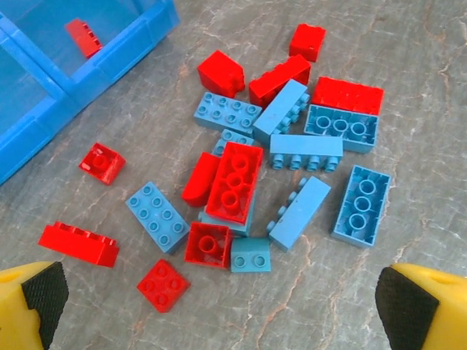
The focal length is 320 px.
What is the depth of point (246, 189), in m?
0.265
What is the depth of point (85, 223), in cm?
32.4
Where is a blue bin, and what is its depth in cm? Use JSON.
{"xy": [23, 1], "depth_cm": 44.8}
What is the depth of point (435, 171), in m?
0.294
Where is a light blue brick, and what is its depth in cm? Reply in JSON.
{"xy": [358, 222], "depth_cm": 27.3}
